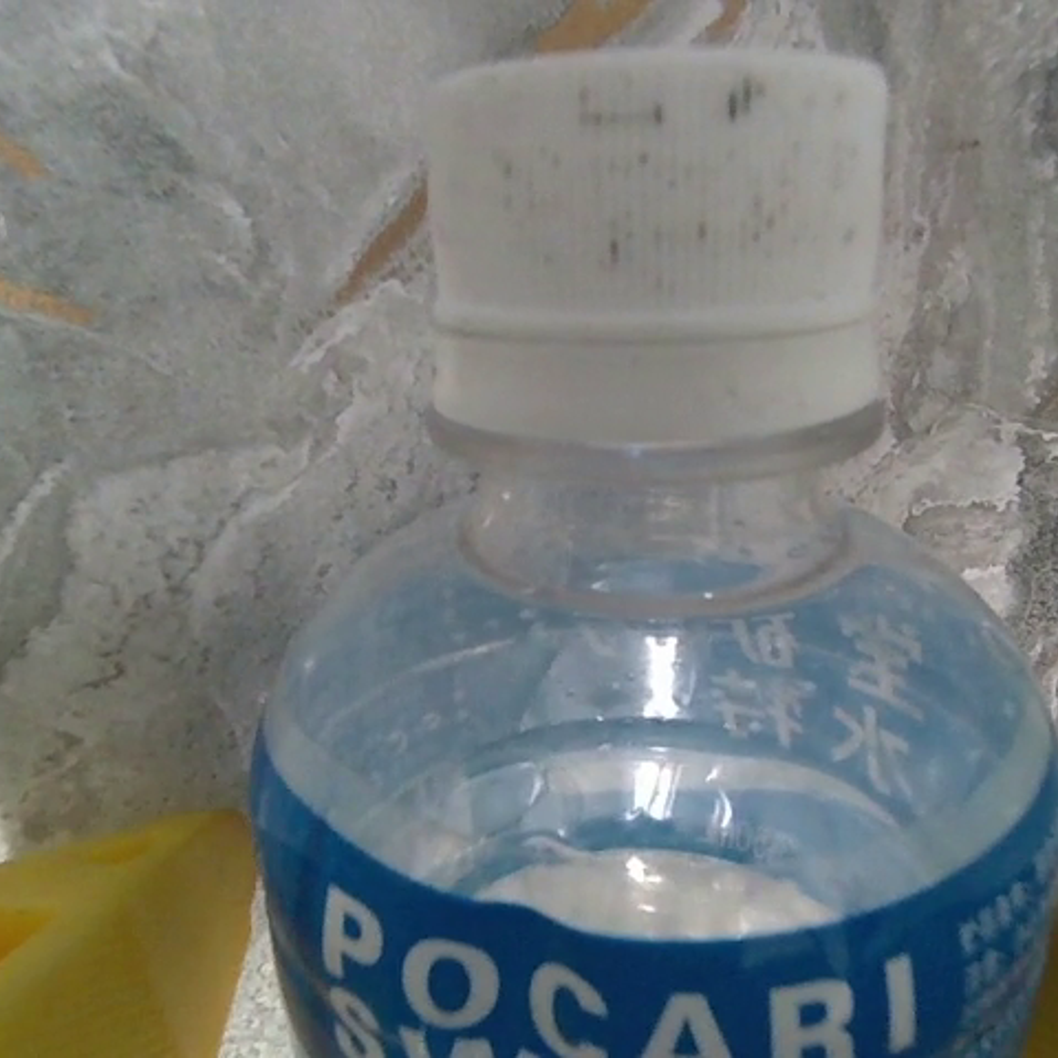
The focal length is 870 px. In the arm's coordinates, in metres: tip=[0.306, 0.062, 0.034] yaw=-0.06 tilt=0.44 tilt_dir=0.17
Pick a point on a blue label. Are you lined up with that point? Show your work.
Blue label: at (408, 968)
Going straight down, the gripper lands at: (524, 755)
Offset right in the image ≈ -0.024 m
Offset up in the image ≈ 0.017 m, after correcting for the viewing angle (in raw pixels, the point is below the landing spot)
Image right, in the arm's axes = (cos(yaw), sin(yaw)) = (cos(-0.06), sin(-0.06)) = (0.998, -0.060)
Image up, in the arm's axes = (-sin(yaw), cos(yaw)) = (0.060, 0.998)
Move = offset right * image right + offset up * image up = -0.024 * (0.998, -0.060) + 0.017 * (0.060, 0.998) = (-0.023, 0.018) m
Goal = tip + move = (0.306, 0.062) + (-0.023, 0.018) = (0.283, 0.080) m
Length of the move = sqrt((-0.023)^2 + 0.018^2) = 0.029 m
Lined up (within 0.02 m)? 0.029 >= 0.02, so no
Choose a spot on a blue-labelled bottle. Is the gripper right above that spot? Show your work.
Blue-labelled bottle: at (649, 761)
Going straight down, the gripper lands at: (524, 755)
Offset right in the image ≈ -0.006 m, after correcting for the viewing angle (in raw pixels, the point is right of the landing spot)
Offset up in the image ≈ 0.028 m
Image right, in the arm's axes = (cos(yaw), sin(yaw)) = (cos(-0.06), sin(-0.06)) = (0.998, -0.060)
Image up, in the arm's axes = (-sin(yaw), cos(yaw)) = (0.060, 0.998)
Move = offset right * image right + offset up * image up = -0.006 * (0.998, -0.060) + 0.028 * (0.060, 0.998) = (-0.004, 0.028) m
Goal = tip + move = (0.306, 0.062) + (-0.004, 0.028) = (0.302, 0.090) m
Length of the move = sqrt((-0.004)^2 + 0.028^2) = 0.028 m
Lined up (within 0.02 m)? 0.028 >= 0.02, so no
